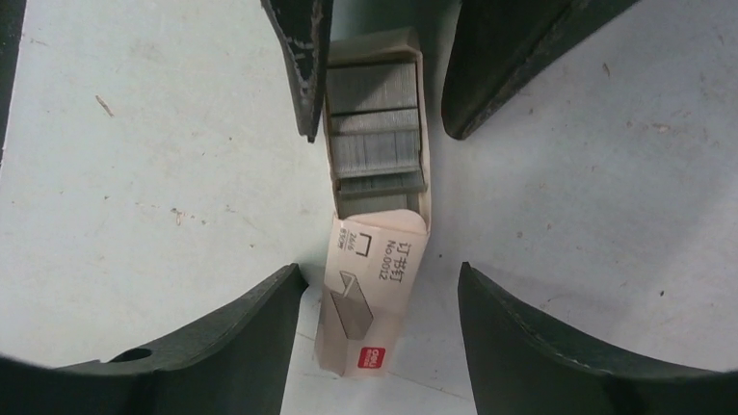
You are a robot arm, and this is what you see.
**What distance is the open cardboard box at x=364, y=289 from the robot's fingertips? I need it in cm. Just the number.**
2.0

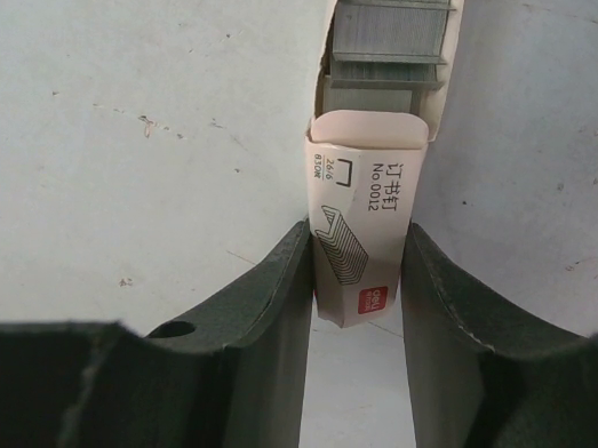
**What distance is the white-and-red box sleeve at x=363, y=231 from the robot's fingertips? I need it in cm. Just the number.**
2.3

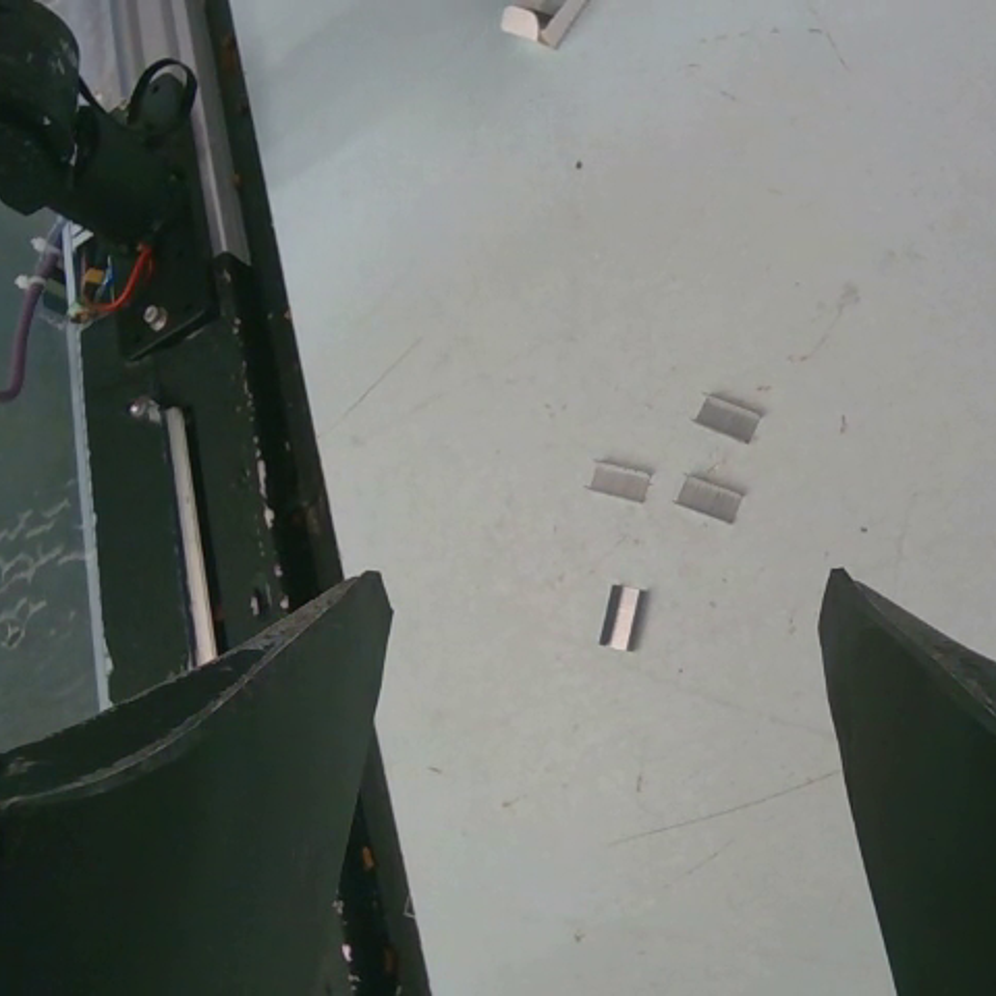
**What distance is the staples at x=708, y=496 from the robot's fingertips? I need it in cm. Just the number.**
22.8

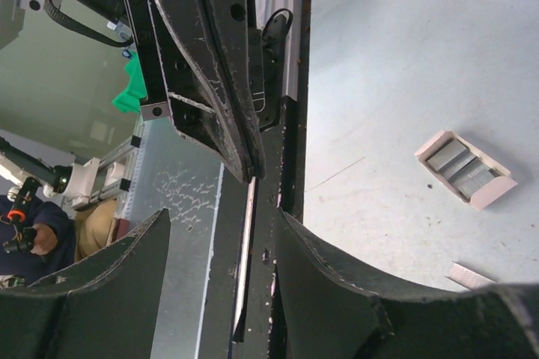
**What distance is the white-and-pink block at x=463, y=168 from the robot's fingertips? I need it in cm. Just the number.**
20.7

